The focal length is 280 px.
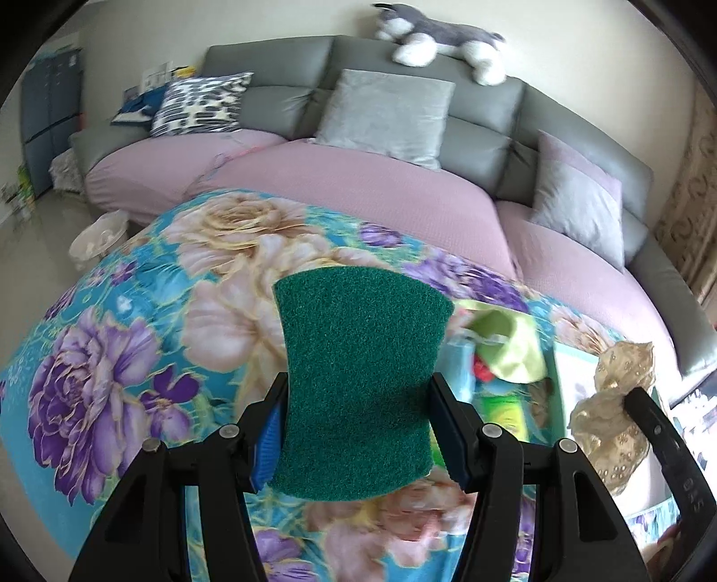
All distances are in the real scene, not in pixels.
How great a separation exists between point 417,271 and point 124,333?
375 millimetres

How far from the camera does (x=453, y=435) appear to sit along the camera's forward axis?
0.080m

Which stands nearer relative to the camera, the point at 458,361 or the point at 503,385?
the point at 458,361

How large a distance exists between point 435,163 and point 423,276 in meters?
0.559

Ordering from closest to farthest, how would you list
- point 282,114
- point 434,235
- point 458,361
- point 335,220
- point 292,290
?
point 292,290
point 458,361
point 335,220
point 434,235
point 282,114

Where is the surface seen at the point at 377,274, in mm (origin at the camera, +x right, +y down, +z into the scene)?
(8, -13, 103)

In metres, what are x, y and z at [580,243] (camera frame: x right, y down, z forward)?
(0.691, -0.200, 0.628)

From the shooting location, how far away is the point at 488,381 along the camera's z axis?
26.5cm

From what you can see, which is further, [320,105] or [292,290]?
[320,105]

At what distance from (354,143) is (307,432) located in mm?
819

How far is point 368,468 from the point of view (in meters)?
0.099

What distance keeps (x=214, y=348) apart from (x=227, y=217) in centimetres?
23.6

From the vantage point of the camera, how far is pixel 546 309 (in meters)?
0.374

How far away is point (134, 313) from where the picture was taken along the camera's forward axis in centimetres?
23.5

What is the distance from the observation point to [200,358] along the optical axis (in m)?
0.224

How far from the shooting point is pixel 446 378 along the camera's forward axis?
206 mm

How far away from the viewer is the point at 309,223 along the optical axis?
1.318 ft

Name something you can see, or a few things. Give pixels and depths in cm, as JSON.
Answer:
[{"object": "rough green sponge", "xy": [363, 376], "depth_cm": 9.9}]
